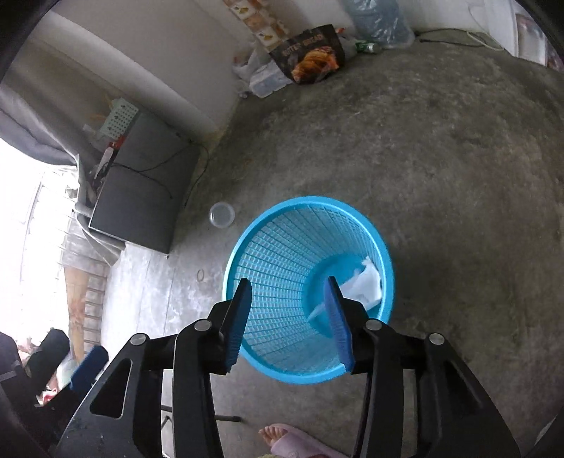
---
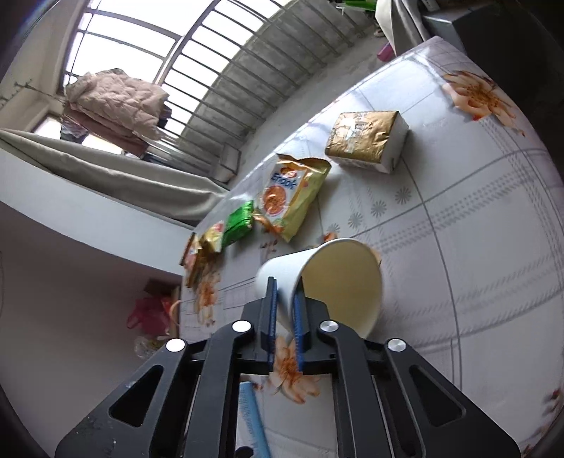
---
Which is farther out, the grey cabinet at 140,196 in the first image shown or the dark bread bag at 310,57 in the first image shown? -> The grey cabinet
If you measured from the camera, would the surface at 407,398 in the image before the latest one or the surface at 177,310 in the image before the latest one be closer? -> The surface at 407,398 in the image before the latest one
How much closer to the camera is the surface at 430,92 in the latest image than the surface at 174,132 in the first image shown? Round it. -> 70 cm
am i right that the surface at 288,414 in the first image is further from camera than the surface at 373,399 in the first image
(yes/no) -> Yes
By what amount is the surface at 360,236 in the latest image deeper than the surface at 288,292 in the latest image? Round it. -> 6 cm
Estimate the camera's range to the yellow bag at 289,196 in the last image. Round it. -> 23 cm
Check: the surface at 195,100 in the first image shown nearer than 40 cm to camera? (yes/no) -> No
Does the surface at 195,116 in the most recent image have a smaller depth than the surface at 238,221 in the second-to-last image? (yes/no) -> No
